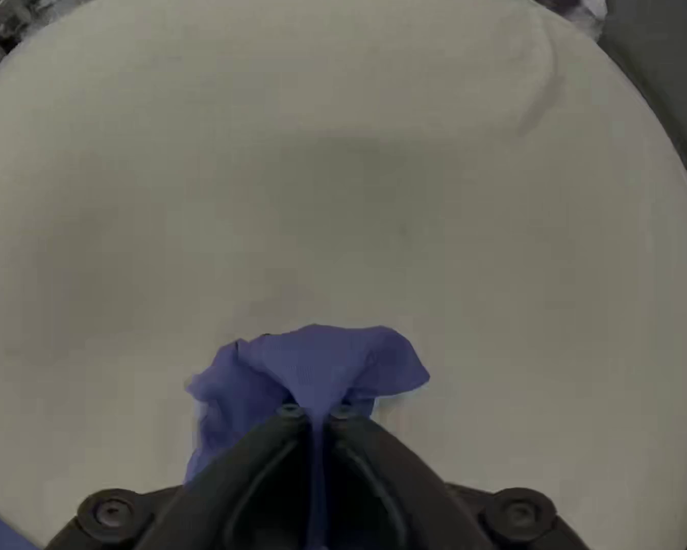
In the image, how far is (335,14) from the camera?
273mm

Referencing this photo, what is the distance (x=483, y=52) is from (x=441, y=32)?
0.197 feet

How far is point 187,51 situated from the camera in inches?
9.14

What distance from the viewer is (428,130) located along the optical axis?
8.70 inches

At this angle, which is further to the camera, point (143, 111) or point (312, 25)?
point (312, 25)

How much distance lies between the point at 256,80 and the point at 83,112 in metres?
0.217

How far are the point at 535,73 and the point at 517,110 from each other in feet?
0.433

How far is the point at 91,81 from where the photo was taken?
215mm

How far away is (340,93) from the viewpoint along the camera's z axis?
0.728ft

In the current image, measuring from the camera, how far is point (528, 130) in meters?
0.231

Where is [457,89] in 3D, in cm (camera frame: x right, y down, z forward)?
(11.8, -18.2, 23.8)

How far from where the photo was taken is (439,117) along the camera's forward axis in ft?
0.738

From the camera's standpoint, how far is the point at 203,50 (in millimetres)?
233

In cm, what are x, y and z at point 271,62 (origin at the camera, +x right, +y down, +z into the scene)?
(-6.6, -20.8, 22.9)

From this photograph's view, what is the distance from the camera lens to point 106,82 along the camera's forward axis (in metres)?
0.216

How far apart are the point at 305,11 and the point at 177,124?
24.0 cm

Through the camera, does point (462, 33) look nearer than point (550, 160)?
No

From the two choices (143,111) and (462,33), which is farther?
(462,33)

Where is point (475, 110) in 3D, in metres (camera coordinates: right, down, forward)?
(0.129, -0.155, 0.231)

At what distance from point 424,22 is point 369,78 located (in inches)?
7.44

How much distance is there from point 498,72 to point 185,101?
1.139 ft
